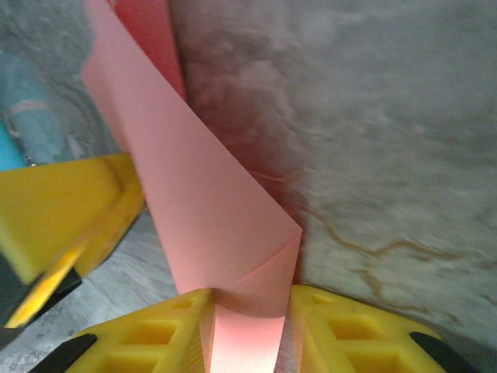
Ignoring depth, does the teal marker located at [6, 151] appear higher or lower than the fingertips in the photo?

higher

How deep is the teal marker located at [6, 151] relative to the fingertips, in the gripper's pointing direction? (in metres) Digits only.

0.213

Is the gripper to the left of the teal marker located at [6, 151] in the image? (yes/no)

no

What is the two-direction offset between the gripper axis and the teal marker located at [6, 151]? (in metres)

0.239 left, 0.022 down

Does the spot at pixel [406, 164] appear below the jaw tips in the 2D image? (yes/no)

no

